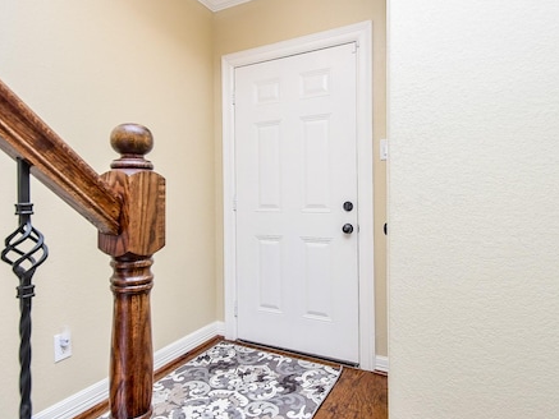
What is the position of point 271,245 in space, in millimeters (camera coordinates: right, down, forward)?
(-52, 248, 2441)

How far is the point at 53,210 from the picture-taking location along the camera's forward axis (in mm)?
1597

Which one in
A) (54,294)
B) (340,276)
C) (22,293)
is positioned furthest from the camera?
(340,276)

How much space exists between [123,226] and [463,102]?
1.14 meters

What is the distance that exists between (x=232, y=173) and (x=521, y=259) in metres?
1.85

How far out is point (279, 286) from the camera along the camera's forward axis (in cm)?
243

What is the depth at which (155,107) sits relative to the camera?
2074 mm

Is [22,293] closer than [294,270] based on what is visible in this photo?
Yes

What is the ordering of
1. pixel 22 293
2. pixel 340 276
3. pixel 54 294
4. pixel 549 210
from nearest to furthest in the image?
pixel 22 293 < pixel 549 210 < pixel 54 294 < pixel 340 276

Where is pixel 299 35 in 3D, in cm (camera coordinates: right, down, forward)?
(14, -116, 225)

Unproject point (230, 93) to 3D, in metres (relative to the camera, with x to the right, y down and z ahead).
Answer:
(-0.35, -0.85, 2.50)

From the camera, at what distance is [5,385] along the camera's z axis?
1471mm

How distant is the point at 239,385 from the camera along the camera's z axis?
6.51 feet

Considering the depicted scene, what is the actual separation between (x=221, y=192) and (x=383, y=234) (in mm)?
1190

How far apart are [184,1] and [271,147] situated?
115 cm

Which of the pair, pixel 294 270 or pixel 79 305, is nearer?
pixel 79 305

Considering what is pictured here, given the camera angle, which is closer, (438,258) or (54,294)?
(438,258)

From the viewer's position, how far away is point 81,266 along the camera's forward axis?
5.67ft

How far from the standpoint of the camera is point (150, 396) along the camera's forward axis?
2.11 feet

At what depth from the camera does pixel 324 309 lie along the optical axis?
2281mm

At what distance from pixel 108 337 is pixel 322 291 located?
49.8 inches

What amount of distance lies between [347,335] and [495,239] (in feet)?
4.23

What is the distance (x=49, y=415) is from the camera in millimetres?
1616
